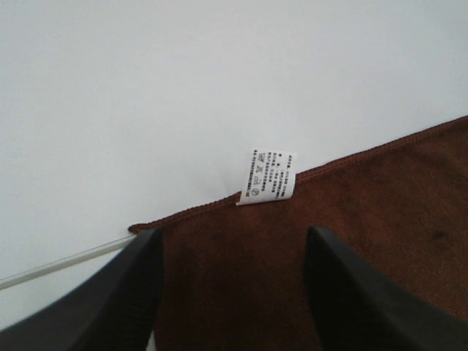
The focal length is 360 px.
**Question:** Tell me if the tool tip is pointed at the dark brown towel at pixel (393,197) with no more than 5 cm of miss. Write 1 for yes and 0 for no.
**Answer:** 0

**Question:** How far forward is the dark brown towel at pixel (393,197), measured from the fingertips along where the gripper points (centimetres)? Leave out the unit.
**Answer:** 8.3

